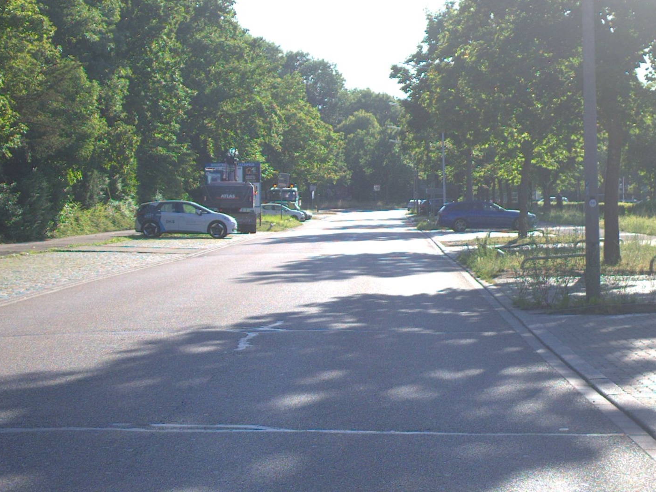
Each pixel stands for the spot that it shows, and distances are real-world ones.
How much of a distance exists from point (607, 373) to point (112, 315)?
8924 mm

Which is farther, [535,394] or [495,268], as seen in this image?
[495,268]

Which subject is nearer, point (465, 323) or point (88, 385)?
point (88, 385)

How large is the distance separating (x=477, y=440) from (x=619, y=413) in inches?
71.9

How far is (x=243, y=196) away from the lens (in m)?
78.0

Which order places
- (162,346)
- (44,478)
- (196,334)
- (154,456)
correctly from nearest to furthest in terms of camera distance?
(44,478) → (154,456) → (162,346) → (196,334)

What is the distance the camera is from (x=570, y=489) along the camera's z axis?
846 centimetres

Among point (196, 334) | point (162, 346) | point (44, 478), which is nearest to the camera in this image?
point (44, 478)

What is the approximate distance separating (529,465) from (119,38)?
71.3 metres

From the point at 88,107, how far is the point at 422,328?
158ft

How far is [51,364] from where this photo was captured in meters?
14.8

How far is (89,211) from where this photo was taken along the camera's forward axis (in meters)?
68.4

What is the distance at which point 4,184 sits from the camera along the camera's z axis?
56258 millimetres

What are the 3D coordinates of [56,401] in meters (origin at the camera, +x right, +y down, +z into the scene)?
(-2.03, 1.16, 12.03)

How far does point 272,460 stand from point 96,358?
6.31 metres

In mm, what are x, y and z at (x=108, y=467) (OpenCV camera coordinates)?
(-1239, 1245, 9082)

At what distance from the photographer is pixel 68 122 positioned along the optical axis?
5652cm

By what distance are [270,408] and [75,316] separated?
32.8ft

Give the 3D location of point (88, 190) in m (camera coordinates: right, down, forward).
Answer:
(-9.45, -2.18, 63.50)

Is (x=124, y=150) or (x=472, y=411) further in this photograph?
(x=124, y=150)

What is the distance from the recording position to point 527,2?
31384 millimetres

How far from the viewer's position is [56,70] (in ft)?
187

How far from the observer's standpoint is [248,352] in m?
15.6
